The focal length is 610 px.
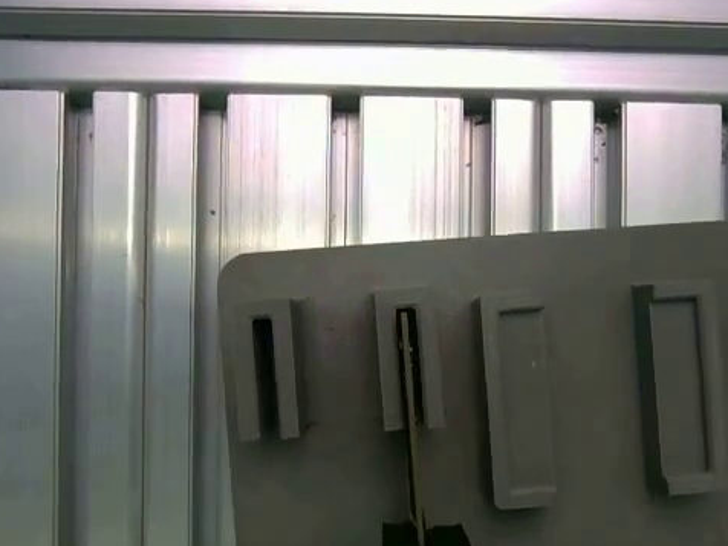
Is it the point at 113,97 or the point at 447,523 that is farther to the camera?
the point at 113,97

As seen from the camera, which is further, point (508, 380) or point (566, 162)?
point (566, 162)

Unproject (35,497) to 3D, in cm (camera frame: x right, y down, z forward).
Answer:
(-9.8, 6.7, 17.8)

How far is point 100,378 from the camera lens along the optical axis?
181 mm

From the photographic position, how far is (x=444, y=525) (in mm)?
153

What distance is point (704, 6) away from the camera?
18.5 centimetres

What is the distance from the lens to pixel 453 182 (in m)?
0.184

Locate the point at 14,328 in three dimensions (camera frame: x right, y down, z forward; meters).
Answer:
(-0.104, 0.017, 0.182)

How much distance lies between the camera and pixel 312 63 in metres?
0.187

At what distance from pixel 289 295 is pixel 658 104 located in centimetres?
12.6

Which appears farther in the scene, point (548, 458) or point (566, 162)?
point (566, 162)

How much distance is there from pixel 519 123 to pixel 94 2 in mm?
132

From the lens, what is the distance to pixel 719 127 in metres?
0.183

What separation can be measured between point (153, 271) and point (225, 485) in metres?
0.067

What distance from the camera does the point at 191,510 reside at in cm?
17.8

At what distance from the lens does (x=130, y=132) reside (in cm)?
18.7

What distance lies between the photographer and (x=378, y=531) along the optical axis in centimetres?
16.7

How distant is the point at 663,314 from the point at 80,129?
0.181 meters

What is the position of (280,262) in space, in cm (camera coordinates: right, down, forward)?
(-2.4, -0.3, 17.5)

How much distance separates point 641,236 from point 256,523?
0.139 meters

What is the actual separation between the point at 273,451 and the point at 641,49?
16.4cm
